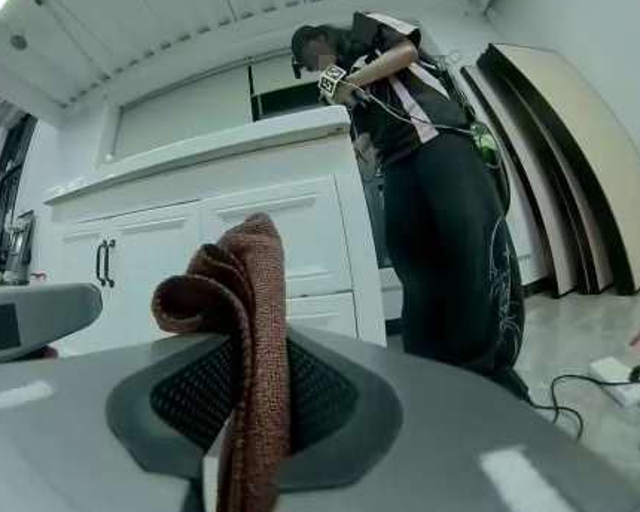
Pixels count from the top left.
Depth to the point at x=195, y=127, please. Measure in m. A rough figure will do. about 1.70 meters
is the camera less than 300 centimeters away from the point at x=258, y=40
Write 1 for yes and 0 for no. 1
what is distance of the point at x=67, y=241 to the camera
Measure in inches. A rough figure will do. about 17 inches
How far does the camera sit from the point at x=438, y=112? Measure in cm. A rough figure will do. about 57 centimeters
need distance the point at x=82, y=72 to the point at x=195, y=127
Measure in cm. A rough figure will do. about 193 centimeters
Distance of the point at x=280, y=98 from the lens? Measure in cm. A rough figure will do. about 174 centimeters
